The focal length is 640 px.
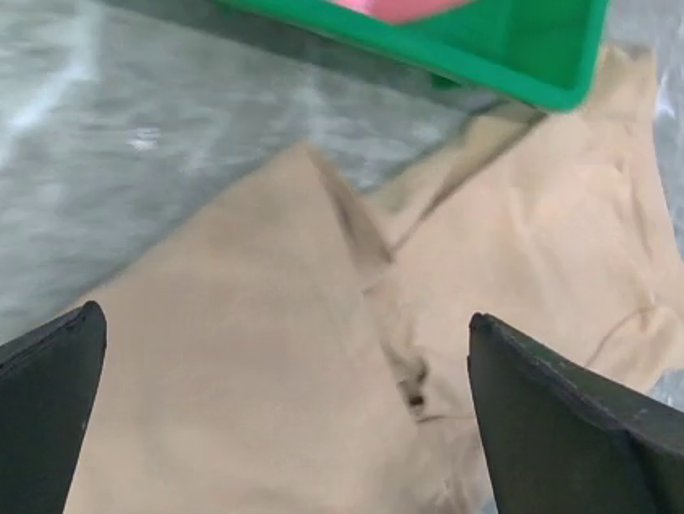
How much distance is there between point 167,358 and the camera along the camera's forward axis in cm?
31.0

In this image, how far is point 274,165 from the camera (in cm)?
32.0

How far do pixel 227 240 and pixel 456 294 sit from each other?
14.9 centimetres

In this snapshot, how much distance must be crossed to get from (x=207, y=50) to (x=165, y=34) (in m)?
0.02

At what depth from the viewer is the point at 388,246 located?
1.149 ft

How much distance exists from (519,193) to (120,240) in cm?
23.3

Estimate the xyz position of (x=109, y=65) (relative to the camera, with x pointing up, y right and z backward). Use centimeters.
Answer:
(8.6, -10.4, -27.6)

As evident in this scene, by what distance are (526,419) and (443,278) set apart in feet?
0.89

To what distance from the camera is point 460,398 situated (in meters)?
0.38

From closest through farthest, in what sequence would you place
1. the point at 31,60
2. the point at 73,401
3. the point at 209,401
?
the point at 73,401 → the point at 31,60 → the point at 209,401

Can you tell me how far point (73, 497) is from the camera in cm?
29.7

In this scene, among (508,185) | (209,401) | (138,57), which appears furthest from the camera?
(508,185)

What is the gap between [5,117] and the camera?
0.26 metres

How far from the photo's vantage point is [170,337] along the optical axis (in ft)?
1.01

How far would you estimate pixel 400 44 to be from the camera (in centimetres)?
27.3

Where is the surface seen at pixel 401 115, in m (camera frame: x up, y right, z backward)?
(0.079, 0.033, -0.353)

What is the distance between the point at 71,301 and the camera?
0.931 feet

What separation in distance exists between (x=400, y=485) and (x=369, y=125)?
0.22 meters

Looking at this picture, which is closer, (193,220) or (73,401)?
(73,401)

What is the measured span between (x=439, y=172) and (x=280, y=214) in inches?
3.91

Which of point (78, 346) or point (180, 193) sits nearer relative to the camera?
point (78, 346)

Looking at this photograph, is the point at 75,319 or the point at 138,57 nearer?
the point at 75,319

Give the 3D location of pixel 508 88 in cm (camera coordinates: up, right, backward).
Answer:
(8.2, 8.0, -30.8)
